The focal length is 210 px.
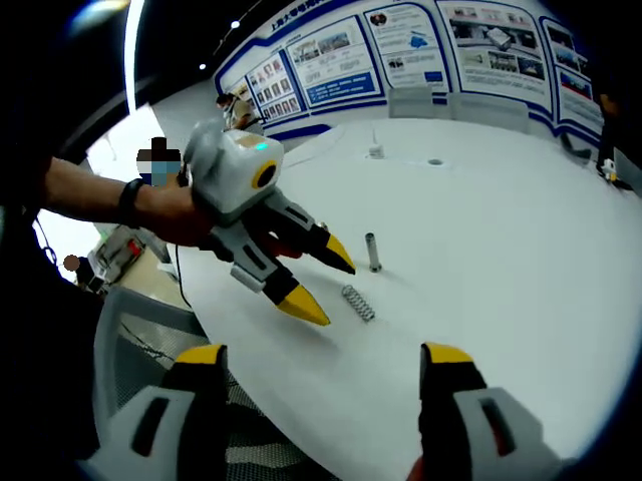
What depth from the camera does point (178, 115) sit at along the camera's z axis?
115.63 inches

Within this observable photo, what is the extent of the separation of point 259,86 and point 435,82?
9.111 feet

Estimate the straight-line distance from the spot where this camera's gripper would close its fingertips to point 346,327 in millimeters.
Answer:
108

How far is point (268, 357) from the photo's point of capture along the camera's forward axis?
224mm

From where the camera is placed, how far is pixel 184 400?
0.168 feet

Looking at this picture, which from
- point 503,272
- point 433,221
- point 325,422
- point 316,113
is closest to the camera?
point 325,422

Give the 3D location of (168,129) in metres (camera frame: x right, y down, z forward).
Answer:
(-3.217, -2.434, 2.908)

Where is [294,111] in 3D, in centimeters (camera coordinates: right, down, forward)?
(-46.3, -207.0, 269.2)

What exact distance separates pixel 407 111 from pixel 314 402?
210.4 cm

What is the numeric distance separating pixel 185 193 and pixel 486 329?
0.340 m

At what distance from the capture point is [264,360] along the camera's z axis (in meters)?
0.222

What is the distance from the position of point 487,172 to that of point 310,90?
2.760 m

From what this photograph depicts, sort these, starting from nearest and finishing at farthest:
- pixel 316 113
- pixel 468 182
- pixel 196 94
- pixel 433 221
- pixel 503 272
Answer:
pixel 503 272
pixel 433 221
pixel 468 182
pixel 316 113
pixel 196 94

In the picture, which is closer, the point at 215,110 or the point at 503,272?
the point at 503,272

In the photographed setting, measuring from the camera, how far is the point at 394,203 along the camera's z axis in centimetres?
37.0

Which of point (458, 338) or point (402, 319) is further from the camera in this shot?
point (402, 319)

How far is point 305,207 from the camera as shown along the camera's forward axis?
0.454 m

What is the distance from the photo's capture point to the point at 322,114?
8.060 ft

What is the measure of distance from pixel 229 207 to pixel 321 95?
284.3 centimetres

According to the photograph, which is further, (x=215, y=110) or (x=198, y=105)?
(x=215, y=110)

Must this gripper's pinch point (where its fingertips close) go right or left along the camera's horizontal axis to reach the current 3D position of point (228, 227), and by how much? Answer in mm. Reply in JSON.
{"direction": "left", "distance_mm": 88}

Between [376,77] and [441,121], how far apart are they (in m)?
1.514

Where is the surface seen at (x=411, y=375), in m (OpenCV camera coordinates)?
(0.083, 0.122, 0.164)

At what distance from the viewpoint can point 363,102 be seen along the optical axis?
197.9 cm

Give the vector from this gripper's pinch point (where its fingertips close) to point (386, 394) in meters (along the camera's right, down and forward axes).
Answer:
(0.054, 0.076, 0.033)

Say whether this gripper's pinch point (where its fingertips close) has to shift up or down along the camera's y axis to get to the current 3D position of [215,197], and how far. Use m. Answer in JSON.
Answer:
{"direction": "up", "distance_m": 0.100}

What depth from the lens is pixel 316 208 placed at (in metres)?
0.437
